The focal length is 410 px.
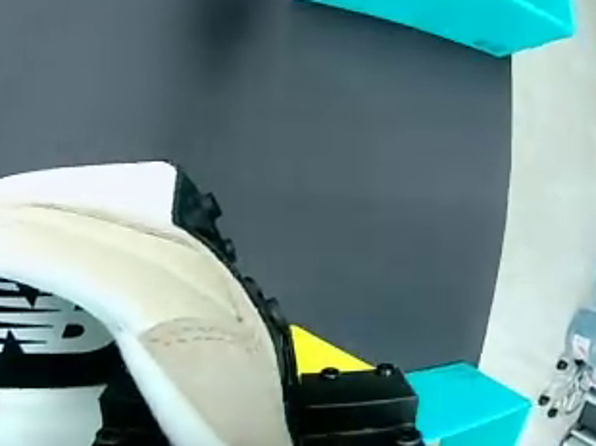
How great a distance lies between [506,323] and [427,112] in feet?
5.116

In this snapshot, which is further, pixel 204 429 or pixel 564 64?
pixel 564 64

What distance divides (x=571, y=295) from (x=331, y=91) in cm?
209.1

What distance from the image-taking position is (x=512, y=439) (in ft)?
1.304

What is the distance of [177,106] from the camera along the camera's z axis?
356mm

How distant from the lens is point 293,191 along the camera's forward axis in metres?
0.402

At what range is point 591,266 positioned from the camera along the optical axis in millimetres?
1837

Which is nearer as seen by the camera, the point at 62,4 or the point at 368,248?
the point at 62,4

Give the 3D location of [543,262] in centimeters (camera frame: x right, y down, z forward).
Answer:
(116.7, 21.3, 166.7)

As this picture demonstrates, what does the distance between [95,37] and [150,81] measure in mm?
74

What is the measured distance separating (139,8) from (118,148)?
0.463ft

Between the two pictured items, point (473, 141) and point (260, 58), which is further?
point (473, 141)

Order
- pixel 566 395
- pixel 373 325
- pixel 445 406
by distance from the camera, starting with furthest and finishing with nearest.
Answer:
pixel 566 395, pixel 373 325, pixel 445 406

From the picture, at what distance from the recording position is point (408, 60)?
1.400ft

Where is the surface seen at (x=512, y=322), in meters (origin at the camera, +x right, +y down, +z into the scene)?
(0.994, 0.475, 1.651)

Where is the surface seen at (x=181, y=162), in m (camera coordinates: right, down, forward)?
(-0.109, -0.056, 0.364)

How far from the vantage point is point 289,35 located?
0.380 metres

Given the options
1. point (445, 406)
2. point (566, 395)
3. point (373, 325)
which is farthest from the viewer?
point (566, 395)

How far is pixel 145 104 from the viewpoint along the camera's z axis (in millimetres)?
346

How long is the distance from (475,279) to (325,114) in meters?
0.296

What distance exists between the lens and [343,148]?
41.4cm

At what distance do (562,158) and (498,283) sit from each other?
690 millimetres

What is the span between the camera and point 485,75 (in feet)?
1.530
